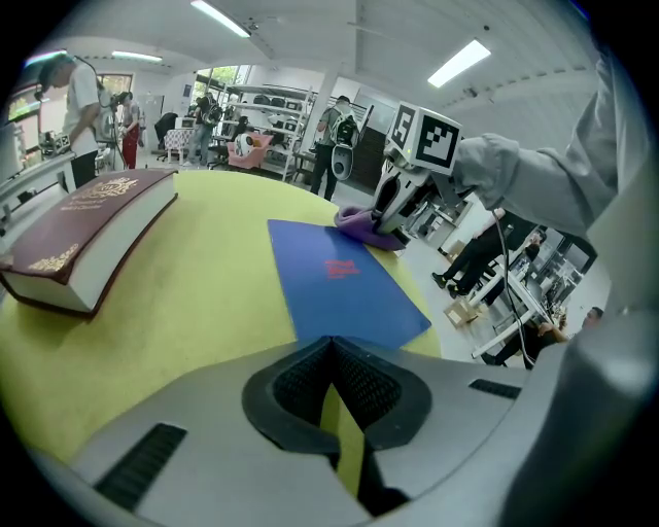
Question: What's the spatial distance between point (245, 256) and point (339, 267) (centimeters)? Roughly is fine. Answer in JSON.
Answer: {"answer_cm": 11}

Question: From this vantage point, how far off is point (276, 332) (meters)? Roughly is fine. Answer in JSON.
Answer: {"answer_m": 0.11}

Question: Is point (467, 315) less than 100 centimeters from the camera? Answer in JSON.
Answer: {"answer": false}

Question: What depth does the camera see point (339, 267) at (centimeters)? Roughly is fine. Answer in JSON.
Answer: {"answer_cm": 19}

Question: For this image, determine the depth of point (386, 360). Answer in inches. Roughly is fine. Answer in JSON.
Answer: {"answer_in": 3}

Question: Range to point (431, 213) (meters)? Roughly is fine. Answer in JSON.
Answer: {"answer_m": 3.55}

